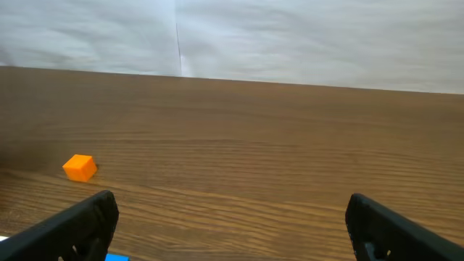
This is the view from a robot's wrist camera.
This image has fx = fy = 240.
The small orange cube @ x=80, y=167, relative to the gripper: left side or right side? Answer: Left.
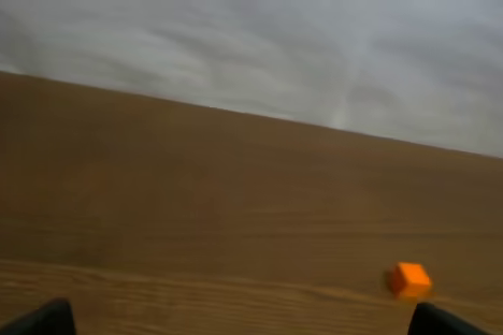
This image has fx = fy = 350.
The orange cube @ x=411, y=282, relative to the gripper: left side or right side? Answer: Right.
